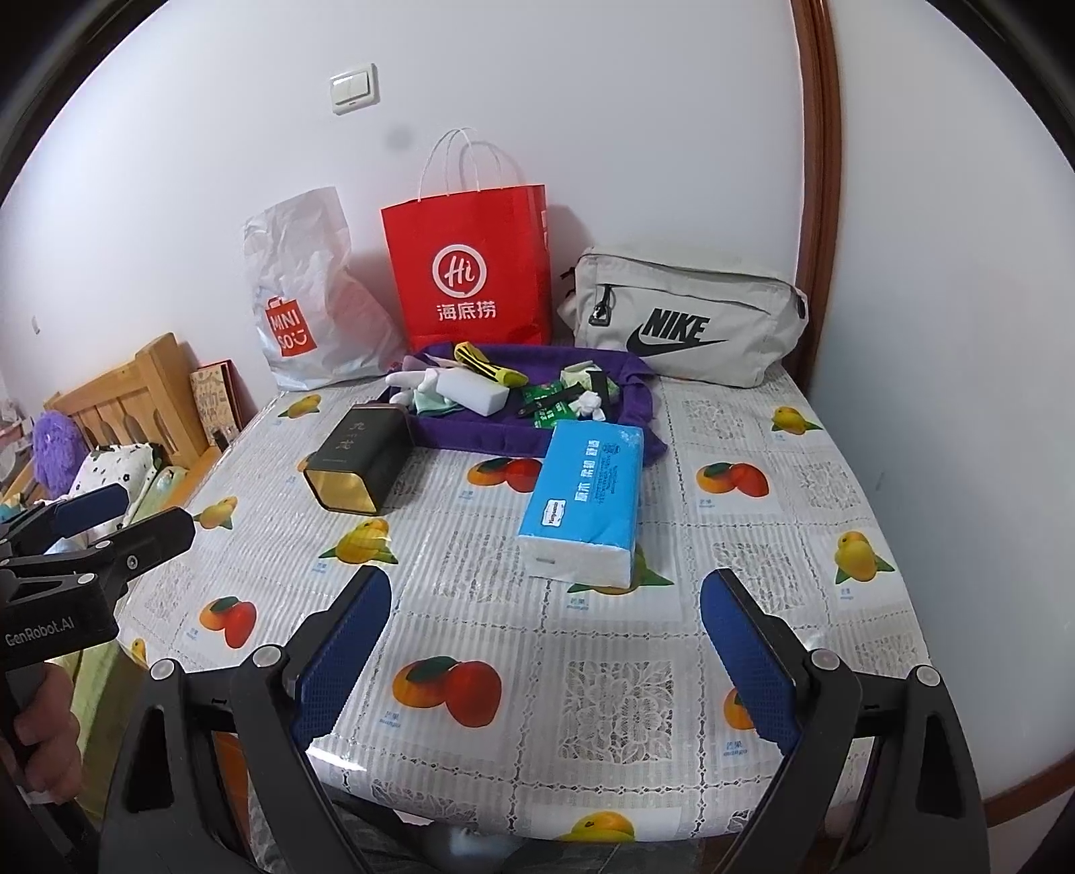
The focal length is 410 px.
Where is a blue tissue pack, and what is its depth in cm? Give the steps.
Position in the image: (576, 532)
Opposite edges: (531, 497), (637, 507)
Size in the image = √((637 - 531)² + (507 - 497)²) = 106 px
Actual size ≈ 8.7 cm
Depth = focal length × actual size / size in the image = 410 × 8.7 / 106 = 33.7 cm
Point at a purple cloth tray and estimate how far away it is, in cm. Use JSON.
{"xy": [505, 435], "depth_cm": 45.5}
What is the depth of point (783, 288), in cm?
50.8
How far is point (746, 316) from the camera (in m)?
0.518
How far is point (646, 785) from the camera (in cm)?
19.9
